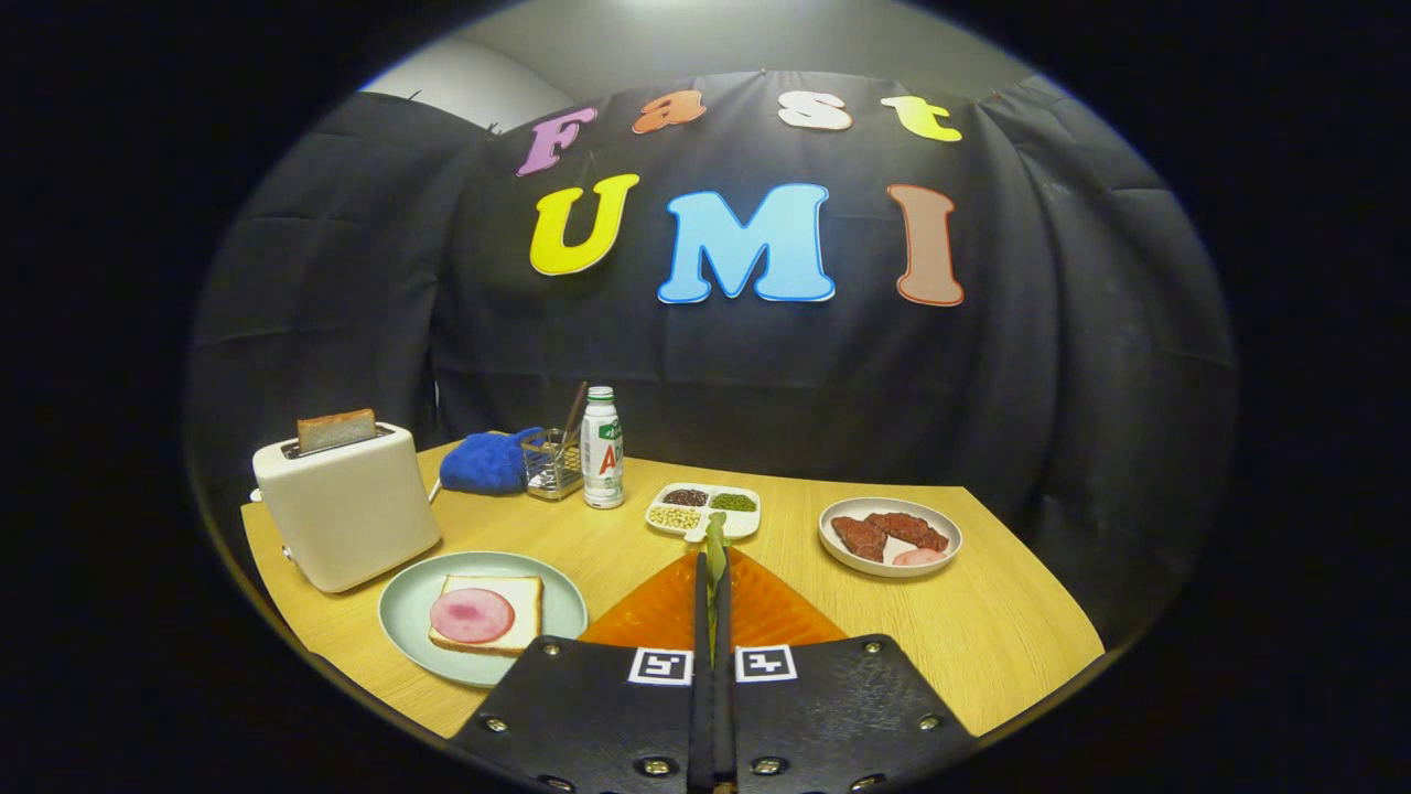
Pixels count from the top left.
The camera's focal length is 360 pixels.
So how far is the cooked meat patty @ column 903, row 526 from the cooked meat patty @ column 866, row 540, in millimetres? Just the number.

80

